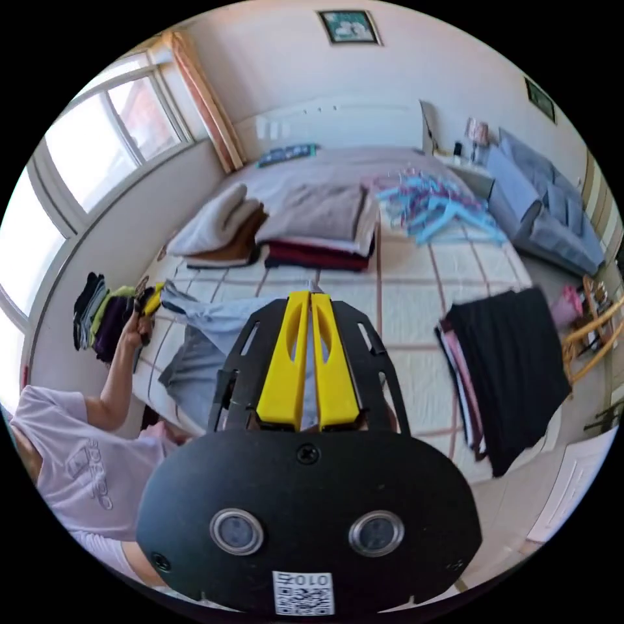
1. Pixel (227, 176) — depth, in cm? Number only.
129.0
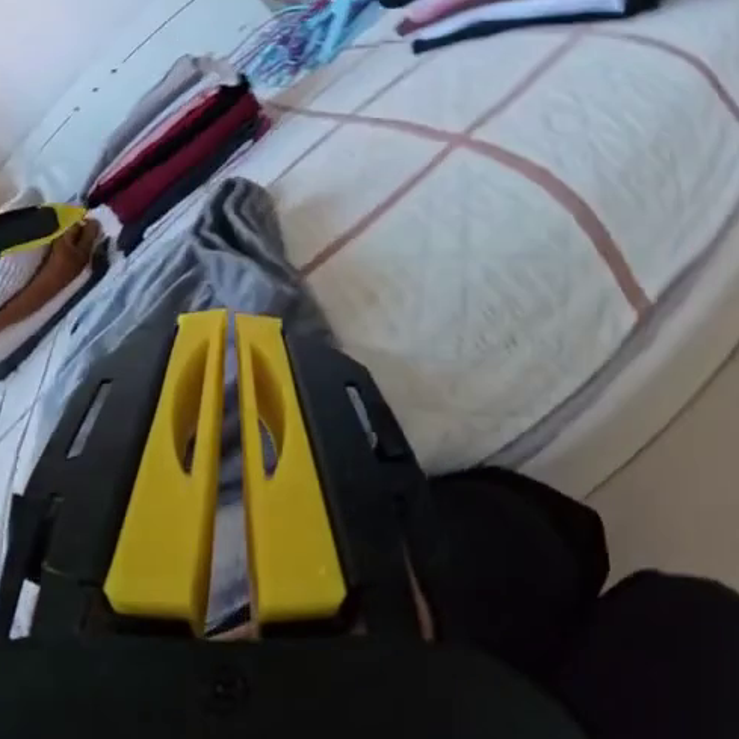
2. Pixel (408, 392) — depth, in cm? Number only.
21.3
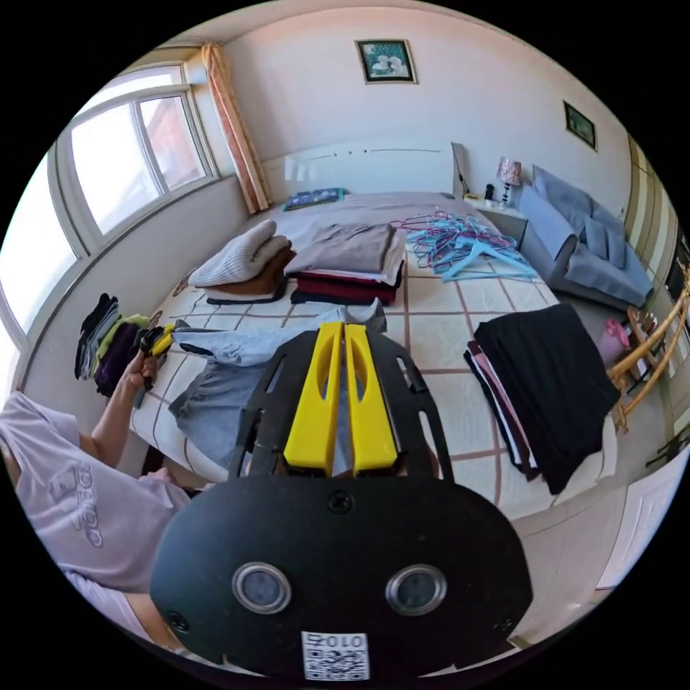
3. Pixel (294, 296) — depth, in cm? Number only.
60.1
